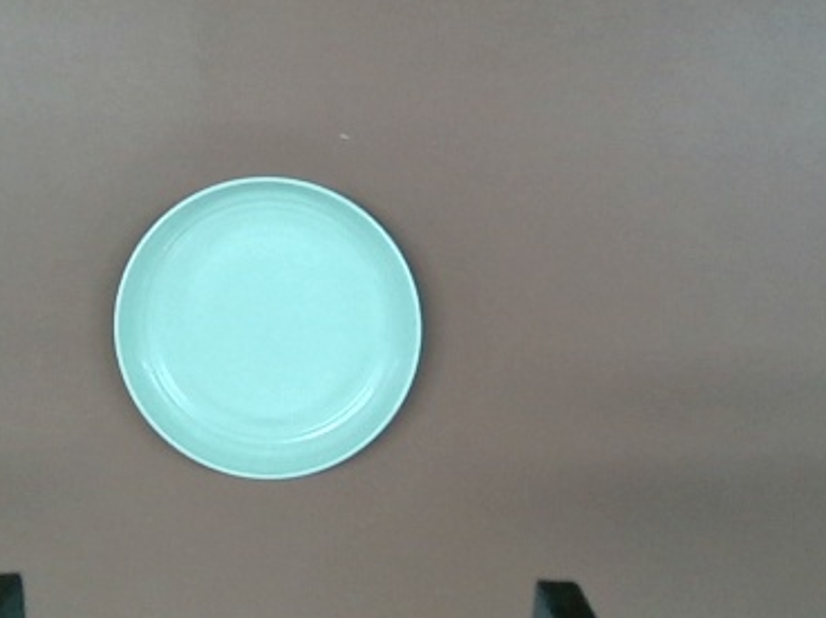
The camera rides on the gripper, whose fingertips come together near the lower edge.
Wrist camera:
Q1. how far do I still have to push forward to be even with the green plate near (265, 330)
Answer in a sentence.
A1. Along where the gripper points, the separation between its tips and the green plate near (265, 330) is 418mm.

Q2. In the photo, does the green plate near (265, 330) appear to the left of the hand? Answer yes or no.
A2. yes

